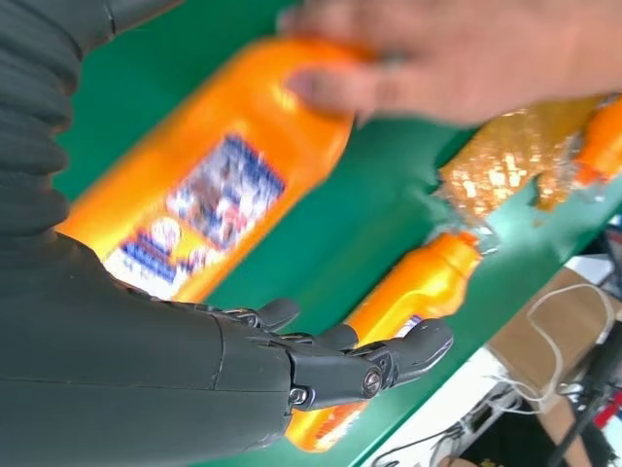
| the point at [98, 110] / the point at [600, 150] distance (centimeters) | 49.7 |
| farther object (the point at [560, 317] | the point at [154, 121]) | point at [560, 317] |
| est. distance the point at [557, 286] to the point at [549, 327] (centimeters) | 8.0 |
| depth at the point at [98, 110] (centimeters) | 23.5 |
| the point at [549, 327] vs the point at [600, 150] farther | point at [549, 327] |
